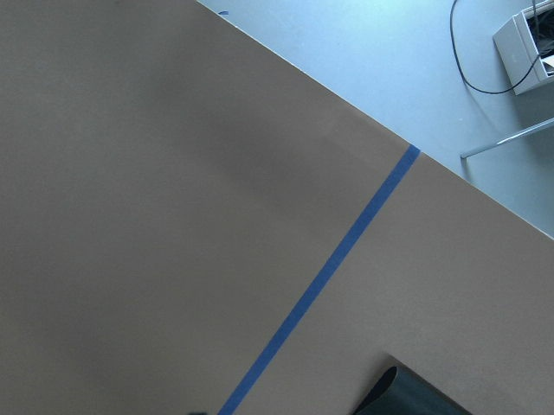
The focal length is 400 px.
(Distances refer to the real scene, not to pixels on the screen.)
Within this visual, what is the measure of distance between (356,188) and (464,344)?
0.524 feet

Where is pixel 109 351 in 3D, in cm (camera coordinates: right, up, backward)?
(-14.2, -12.4, -33.9)

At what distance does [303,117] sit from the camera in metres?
0.329

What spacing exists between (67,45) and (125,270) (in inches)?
7.76

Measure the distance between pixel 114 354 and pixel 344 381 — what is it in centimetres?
19.5

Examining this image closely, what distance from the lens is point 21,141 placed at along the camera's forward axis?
33.8cm

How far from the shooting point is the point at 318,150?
0.328m

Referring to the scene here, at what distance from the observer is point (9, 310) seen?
342 mm

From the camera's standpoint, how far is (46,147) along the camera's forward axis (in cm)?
33.7

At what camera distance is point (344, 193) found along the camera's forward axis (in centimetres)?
32.8

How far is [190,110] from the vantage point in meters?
0.332

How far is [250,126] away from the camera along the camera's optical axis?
330mm

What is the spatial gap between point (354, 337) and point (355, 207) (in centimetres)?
10.8

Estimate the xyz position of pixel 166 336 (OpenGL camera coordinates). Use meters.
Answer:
(-0.093, -0.110, -0.336)

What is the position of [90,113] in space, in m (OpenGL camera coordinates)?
(-0.157, 0.078, -0.336)

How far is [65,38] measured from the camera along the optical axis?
13.28 inches

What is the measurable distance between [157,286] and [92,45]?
0.211m

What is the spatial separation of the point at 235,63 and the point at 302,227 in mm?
148
